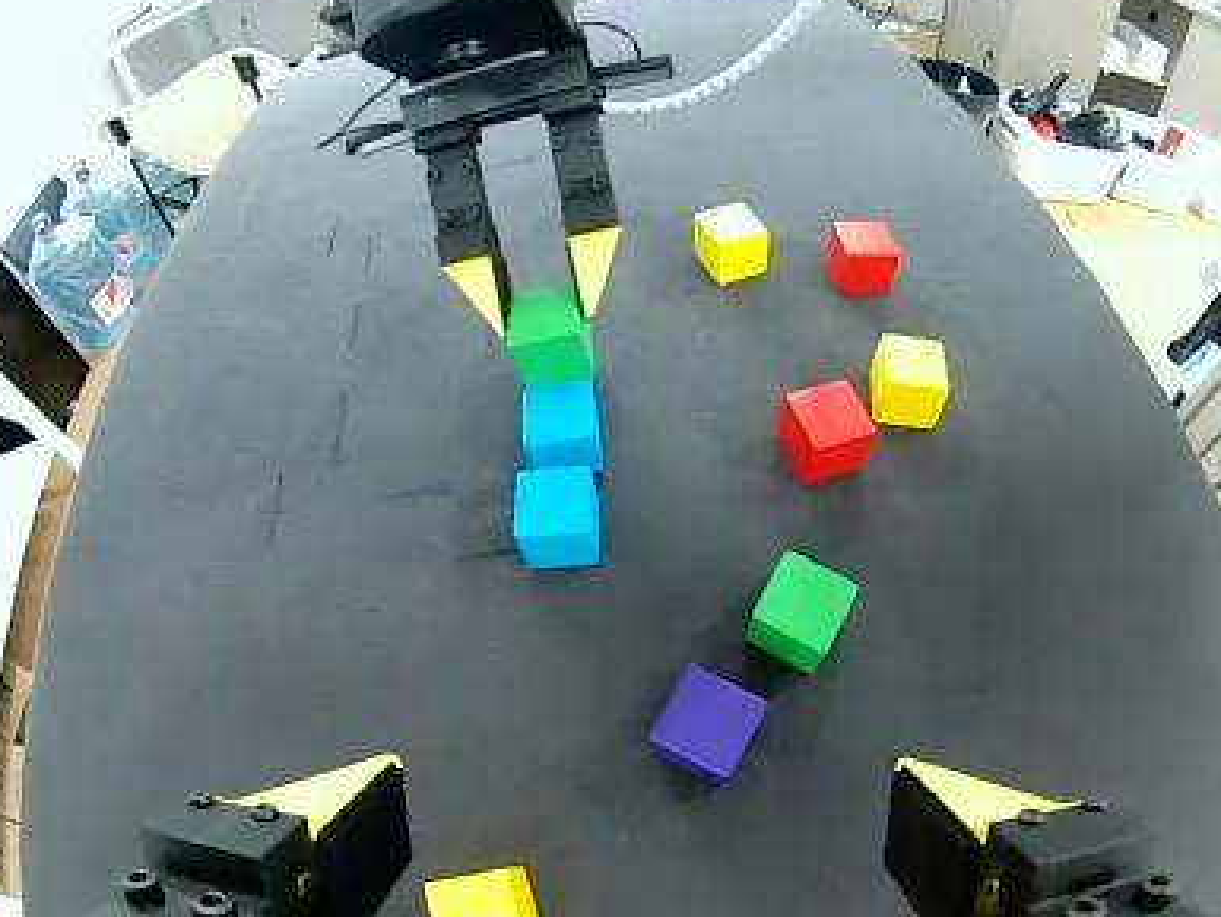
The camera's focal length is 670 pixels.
Prompt: For someone standing behind the camera and facing the same way, is the blue cube near [556, 496] to their left or right of the red cube near [829, 433]?
Response: left

Prompt: Compared with the spot now at the image centre, does the red cube near [829, 433] slip out of the picture later or earlier when the camera turns right?
Response: later

Prompt: If the green cube near [800, 607] were turned to face the blue cube near [556, 496], would it be facing to the left or right in the photo?
Response: left

Prompt: From the camera's viewpoint, would 'go right of the purple cube near [711, 718]' be a good hint for finding the yellow cube near [483, 915]?
Response: no

